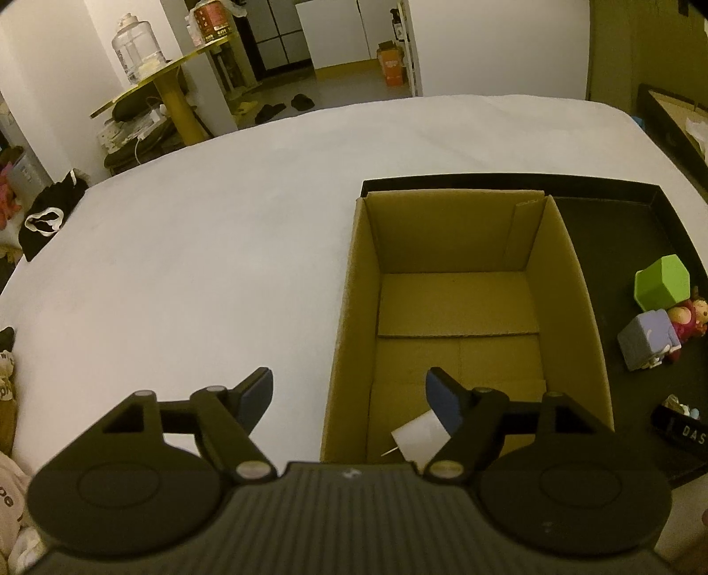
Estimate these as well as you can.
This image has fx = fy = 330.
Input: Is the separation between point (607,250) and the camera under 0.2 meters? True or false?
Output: false
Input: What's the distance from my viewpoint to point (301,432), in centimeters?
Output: It's about 24.9 centimeters away.
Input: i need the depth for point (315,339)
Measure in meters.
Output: Estimated at 0.298 meters.
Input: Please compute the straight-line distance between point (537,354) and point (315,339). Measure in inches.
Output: It comes to 7.6 inches.
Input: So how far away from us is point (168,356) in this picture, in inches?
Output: That's 12.7 inches.
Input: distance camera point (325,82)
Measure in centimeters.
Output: The depth is 212.3 centimeters.
